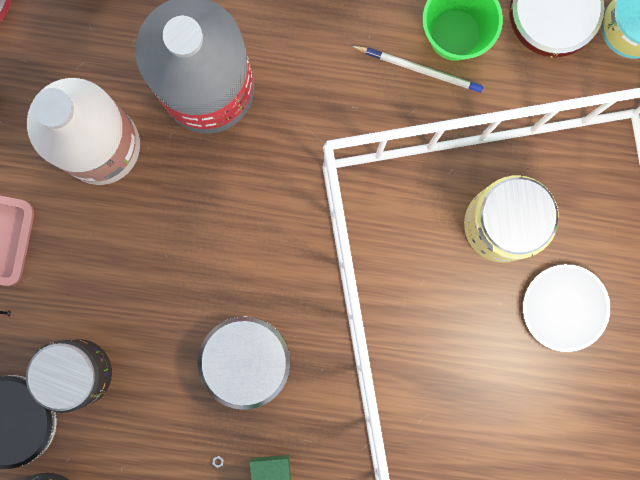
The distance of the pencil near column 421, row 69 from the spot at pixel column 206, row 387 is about 36 centimeters.
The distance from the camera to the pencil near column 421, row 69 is 167 centimeters.
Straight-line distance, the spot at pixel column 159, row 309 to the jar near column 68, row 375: 16 centimeters.
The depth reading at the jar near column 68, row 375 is 153 centimeters.
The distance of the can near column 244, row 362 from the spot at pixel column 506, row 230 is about 28 centimeters.
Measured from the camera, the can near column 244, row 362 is 163 centimeters away.
